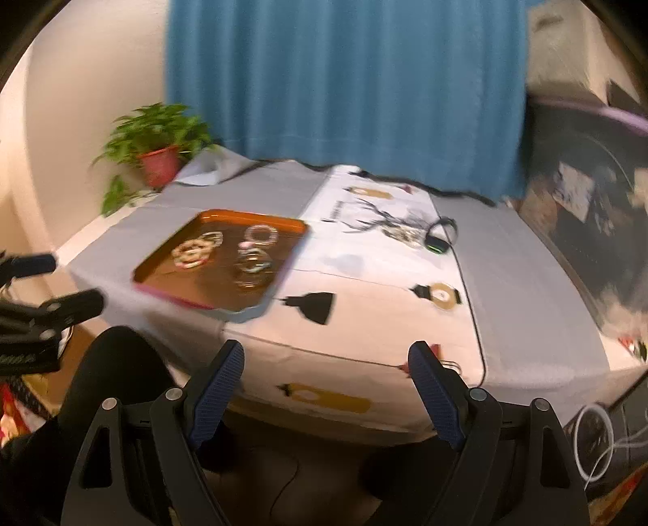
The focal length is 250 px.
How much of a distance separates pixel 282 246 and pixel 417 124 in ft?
1.793

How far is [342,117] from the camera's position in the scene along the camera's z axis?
680 mm

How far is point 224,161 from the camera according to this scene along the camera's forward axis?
0.686 metres

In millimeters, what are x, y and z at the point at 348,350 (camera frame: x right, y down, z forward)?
(26, 85, 267)

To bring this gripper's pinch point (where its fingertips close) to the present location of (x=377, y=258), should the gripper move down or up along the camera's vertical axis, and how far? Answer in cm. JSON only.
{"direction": "up", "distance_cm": 6.2}

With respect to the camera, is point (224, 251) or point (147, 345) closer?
point (147, 345)

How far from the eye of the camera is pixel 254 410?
1.790 ft

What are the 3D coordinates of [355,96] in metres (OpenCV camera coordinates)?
(0.095, -0.551, 0.631)

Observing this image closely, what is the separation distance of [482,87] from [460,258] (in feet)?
1.777

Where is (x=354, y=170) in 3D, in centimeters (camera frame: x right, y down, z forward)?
(10.5, -36.1, 81.5)

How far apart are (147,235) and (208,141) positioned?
36.6 cm

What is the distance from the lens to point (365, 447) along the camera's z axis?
1.903 feet

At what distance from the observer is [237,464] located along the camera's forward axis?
51.4 cm

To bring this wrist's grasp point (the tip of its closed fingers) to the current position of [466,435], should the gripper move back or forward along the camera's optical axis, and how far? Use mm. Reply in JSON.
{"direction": "back", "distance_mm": 74}

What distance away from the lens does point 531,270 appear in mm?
403

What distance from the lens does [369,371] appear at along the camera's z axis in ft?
0.841

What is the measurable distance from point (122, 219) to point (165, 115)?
0.347 metres

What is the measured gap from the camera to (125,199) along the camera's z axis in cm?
61.2

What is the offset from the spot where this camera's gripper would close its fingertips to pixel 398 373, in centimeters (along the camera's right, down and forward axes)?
(8.0, 7.3, 12.2)

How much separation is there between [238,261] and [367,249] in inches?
8.52

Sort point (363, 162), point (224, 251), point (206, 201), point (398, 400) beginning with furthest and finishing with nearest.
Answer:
point (363, 162) → point (206, 201) → point (224, 251) → point (398, 400)

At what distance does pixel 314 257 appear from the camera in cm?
40.0

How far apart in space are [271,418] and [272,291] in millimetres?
414

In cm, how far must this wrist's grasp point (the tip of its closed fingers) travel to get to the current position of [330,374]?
16.0

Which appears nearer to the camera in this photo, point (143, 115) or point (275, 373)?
point (275, 373)

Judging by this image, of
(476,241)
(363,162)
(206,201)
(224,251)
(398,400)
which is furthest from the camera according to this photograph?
(363,162)

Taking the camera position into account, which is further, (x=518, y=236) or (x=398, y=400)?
(x=518, y=236)
